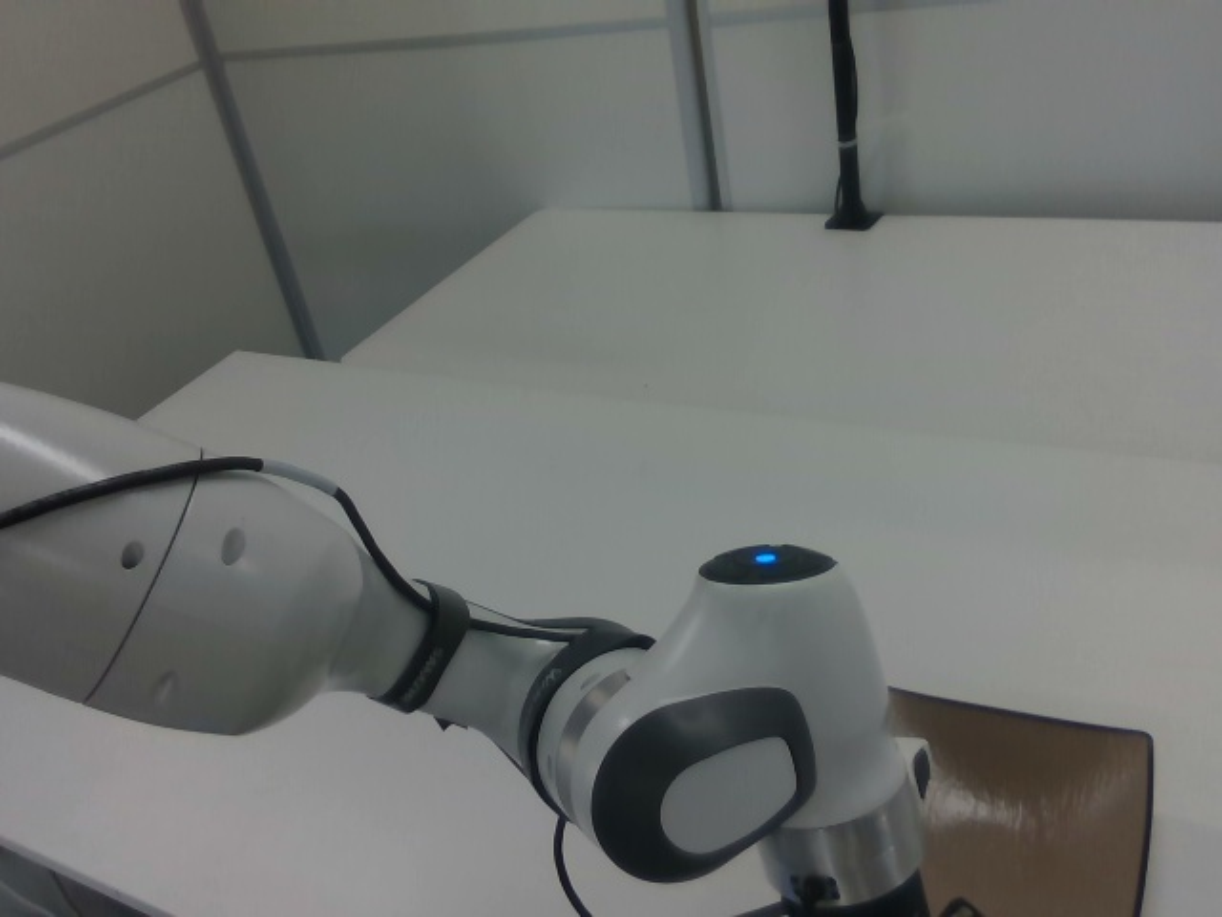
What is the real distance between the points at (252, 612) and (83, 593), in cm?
5.9
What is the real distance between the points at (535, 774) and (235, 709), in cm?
20.0
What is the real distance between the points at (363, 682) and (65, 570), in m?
0.19
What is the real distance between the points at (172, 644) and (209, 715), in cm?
3.8
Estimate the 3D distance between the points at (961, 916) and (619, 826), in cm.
25.4
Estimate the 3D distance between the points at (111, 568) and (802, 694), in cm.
31.4
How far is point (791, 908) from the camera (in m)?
0.63
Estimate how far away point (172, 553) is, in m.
0.43
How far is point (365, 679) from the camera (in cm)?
57.2
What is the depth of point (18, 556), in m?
0.40
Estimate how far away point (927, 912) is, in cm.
62.2
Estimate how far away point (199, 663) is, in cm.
42.8
